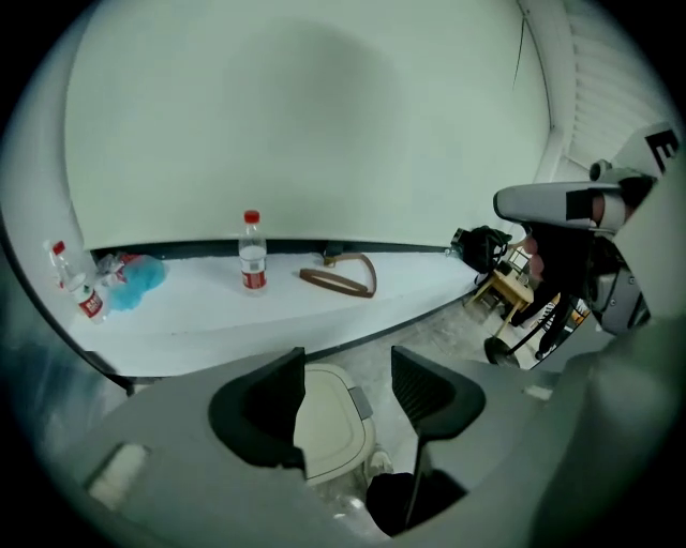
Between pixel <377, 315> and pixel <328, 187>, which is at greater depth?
Pixel <377, 315> is further.

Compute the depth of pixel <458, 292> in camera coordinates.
I'd estimate 112.0 cm.

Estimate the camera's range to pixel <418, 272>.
It's 79.0 cm away.

